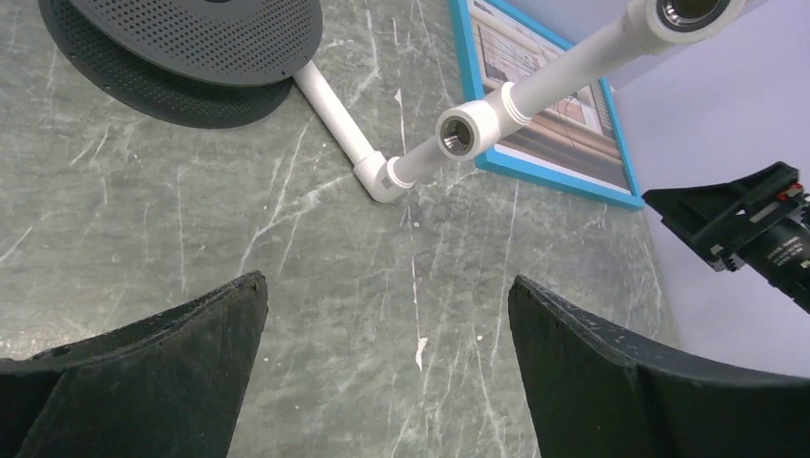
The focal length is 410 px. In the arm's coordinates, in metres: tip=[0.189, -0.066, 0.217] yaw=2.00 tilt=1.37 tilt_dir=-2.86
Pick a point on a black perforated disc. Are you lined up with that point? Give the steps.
Black perforated disc: pixel (181, 100)
Spot straight below the gripper: (231, 349)
Error right in the picture ≈ -0.077 m
Error up in the picture ≈ 0.189 m
Picture right, in the arm's axes = (cos(yaw), sin(yaw)) = (cos(2.00), sin(2.00)) = (-0.416, 0.909)
Picture up, in the arm's axes = (-sin(yaw), cos(yaw)) = (-0.909, -0.416)
Move = error right · picture right + error up · picture up = -0.077 · (-0.416, 0.909) + 0.189 · (-0.909, -0.416) = (-0.140, -0.149) m
Target = tip + move = (0.189, -0.066) + (-0.140, -0.149) = (0.049, -0.215) m
Distance to move = √((-0.140)² + (-0.149)²) = 0.204 m
Lined up (within 0.02 m)? 0.204 ≥ 0.02, so no
